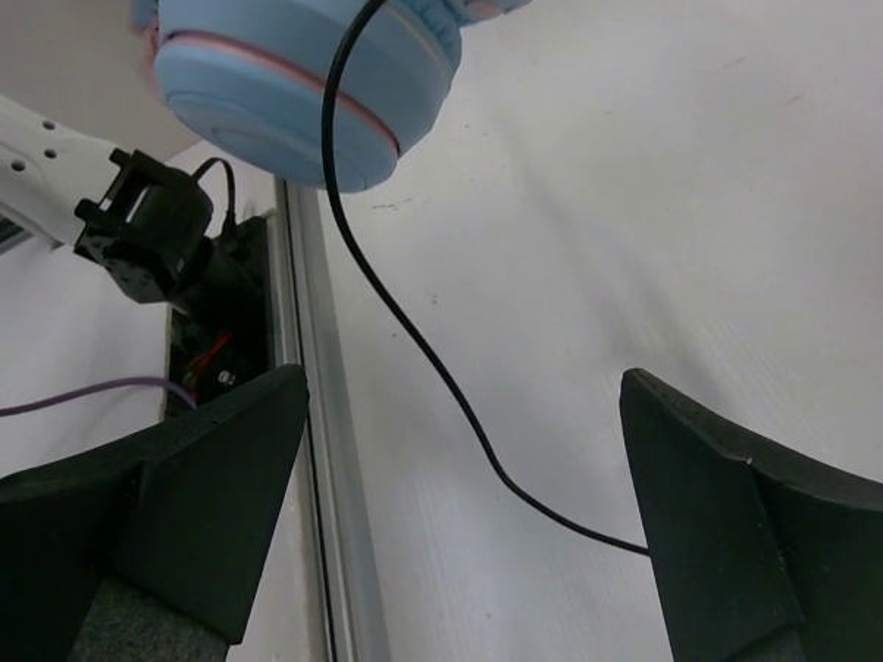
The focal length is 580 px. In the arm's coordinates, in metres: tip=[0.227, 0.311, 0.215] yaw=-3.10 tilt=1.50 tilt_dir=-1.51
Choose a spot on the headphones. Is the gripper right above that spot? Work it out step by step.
Headphones: at (243, 38)
Spot straight below the gripper: (606, 551)
Gap right in the picture ≈ -0.034 m
Gap up in the picture ≈ 0.069 m
Picture right, in the arm's axes = (cos(yaw), sin(yaw)) = (cos(-3.10), sin(-3.10)) = (-0.999, -0.042)
Picture up, in the arm's axes = (-sin(yaw), cos(yaw)) = (0.042, -0.999)
Move = gap right × picture right + gap up × picture up = -0.034 × (-0.999, -0.042) + 0.069 × (0.042, -0.999) = (0.037, -0.068) m
Goal = tip + move = (0.227, 0.311) + (0.037, -0.068) = (0.264, 0.243) m
Distance to move = √(0.037² + (-0.068)²) = 0.077 m
Lined up (within 0.02 m)? 0.077 ≥ 0.02, so no
